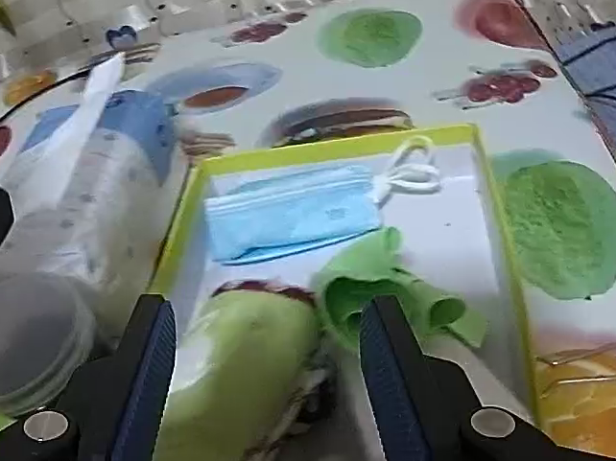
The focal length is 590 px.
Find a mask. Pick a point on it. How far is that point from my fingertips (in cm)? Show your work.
Where the fingertips would meet: pixel (266, 326), depth ≈ 12.9 cm
Mask: pixel (291, 221), depth ≈ 28.4 cm
Ahead = object depth − fingertip depth = 28.4 − 12.9 = 15.5 cm
Right of the fingertips ≈ 1.3 cm
Down from the fingertips ≈ -0.9 cm
Straight-line distance = √(ahead² + right² + down²) = √(15.5² + 1.3² + (-0.9)²) = 15.6 cm
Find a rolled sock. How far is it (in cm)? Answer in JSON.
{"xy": [238, 384], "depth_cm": 17.0}
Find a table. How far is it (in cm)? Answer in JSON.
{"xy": [564, 212], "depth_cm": 26.7}
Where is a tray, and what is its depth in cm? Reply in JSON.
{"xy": [506, 276], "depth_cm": 22.5}
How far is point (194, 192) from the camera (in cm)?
31.3
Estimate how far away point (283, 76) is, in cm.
45.1
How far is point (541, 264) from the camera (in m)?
0.25
